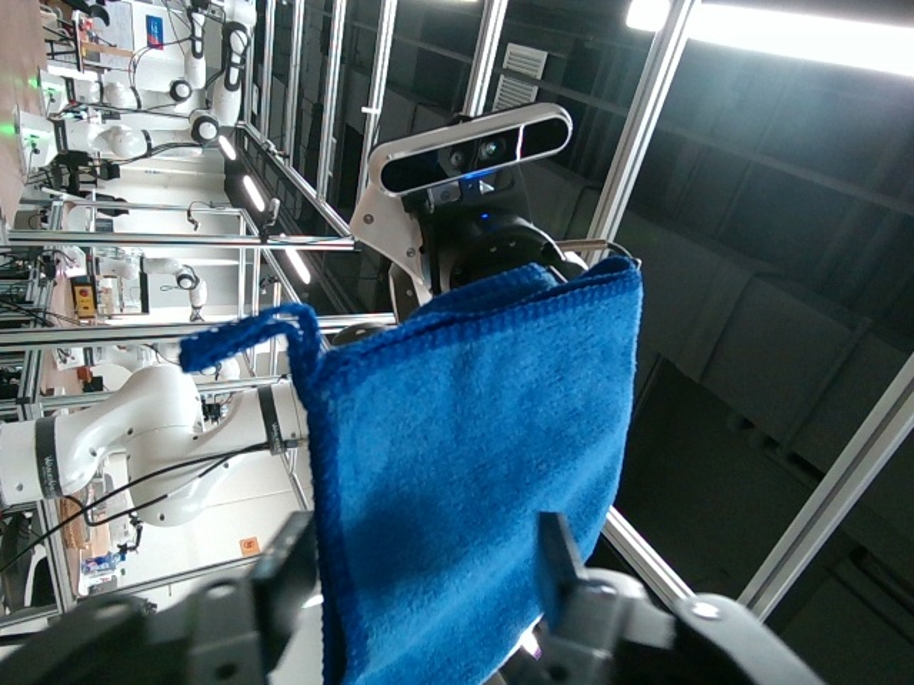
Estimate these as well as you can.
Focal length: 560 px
jaw tip to the towel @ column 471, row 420 distance (m) = 0.046
